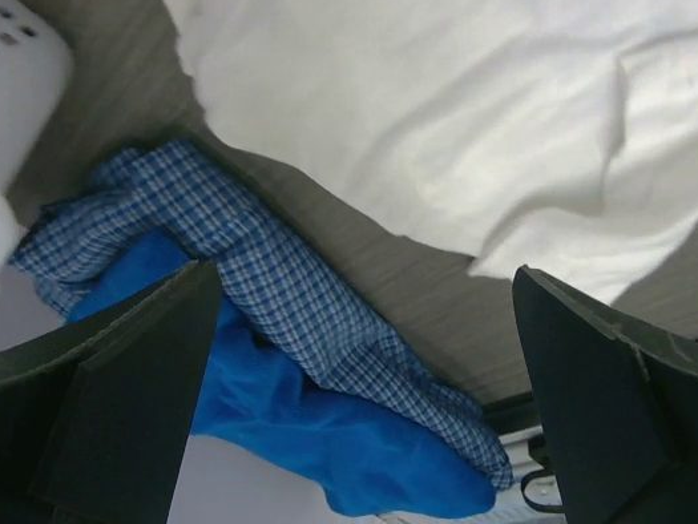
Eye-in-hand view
Measure the gap from the fingertips to the blue checked cloth at pixel <294, 301>. Use metres. 0.13 m
I'm aiming for the white cloth at pixel <533, 75>: left or right from here? Right
Determine the left-right offset of the white basket at pixel <11, 61> from the fingertips. Use metres. Left 0.13 m
How far is the white basket at pixel <11, 61> in front of your fingers, counting only the gripper's forward direction, in metres? 0.09 m
